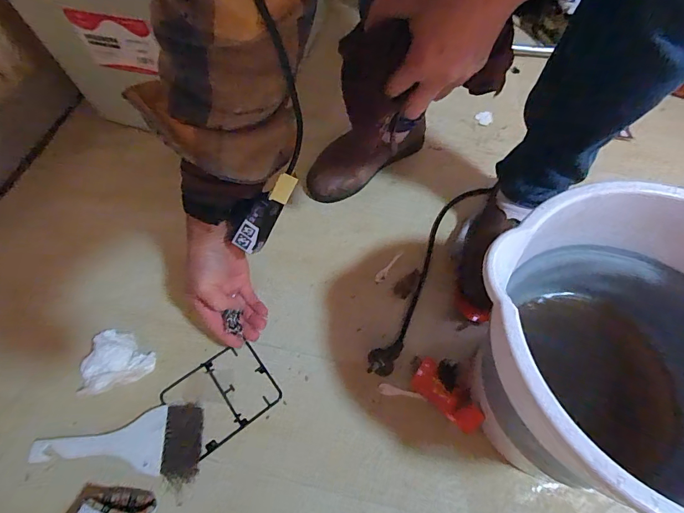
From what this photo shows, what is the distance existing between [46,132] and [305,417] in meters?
0.699

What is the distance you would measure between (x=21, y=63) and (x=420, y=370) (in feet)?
2.664

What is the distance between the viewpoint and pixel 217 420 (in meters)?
0.464

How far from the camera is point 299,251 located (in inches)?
23.17

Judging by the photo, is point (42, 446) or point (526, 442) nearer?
point (526, 442)

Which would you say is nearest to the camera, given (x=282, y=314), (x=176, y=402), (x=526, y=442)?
(x=526, y=442)

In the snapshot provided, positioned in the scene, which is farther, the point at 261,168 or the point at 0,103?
the point at 0,103

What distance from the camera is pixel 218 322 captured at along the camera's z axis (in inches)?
18.25

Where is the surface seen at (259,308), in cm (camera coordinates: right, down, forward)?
(-10.2, 6.4, 48.3)

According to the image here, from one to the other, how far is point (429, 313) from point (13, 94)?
0.766m

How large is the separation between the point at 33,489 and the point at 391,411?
0.408 metres

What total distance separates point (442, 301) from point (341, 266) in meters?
0.154

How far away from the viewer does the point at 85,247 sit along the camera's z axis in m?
0.692

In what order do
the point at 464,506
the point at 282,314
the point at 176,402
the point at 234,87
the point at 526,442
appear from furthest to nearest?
the point at 282,314
the point at 176,402
the point at 464,506
the point at 526,442
the point at 234,87

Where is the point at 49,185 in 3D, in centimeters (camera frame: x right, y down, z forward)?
(-52.5, -12.8, 69.8)

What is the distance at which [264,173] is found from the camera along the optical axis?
0.327m

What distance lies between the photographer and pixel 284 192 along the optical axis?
372mm

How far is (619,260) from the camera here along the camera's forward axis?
0.411 metres

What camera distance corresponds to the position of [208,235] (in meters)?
0.415

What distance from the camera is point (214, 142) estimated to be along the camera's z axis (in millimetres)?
297

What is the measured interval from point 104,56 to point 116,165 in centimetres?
21.9

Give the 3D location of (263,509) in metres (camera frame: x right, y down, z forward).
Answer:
(-0.086, 0.277, 0.425)

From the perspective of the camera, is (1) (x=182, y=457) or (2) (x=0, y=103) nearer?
(1) (x=182, y=457)
